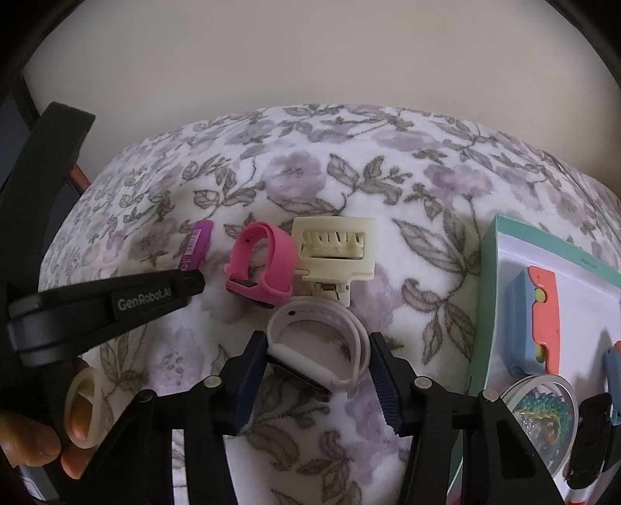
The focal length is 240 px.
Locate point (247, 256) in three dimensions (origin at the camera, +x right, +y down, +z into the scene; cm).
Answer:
(-4.8, -1.2, 16.6)

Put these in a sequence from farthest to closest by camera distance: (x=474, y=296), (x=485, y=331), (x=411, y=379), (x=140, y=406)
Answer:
1. (x=474, y=296)
2. (x=485, y=331)
3. (x=411, y=379)
4. (x=140, y=406)

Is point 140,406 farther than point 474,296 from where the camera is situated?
No

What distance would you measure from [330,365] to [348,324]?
0.027 meters

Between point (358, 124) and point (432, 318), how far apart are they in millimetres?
239

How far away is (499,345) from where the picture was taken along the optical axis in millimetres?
110

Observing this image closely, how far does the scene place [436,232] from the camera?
0.517 ft

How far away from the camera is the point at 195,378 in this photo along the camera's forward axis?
0.445 feet

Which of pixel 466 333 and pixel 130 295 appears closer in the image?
pixel 130 295

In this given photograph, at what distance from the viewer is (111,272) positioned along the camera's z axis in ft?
0.672

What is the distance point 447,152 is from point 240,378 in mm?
266

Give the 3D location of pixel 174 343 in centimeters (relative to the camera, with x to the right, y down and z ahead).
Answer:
(-10.5, 5.2, 15.1)

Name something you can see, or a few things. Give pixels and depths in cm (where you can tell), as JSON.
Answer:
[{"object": "green-rimmed tray", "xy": [484, 303], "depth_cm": 11.4}, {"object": "round clear case", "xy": [543, 415]}, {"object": "pink wristband", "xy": [268, 260]}, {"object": "white wristband", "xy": [321, 345], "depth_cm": 13.4}]

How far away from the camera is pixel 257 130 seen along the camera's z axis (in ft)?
0.942

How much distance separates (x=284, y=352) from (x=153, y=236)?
8.32 inches

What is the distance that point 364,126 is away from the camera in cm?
24.3

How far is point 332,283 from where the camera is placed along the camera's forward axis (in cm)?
13.3

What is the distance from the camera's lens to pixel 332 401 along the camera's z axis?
119 mm
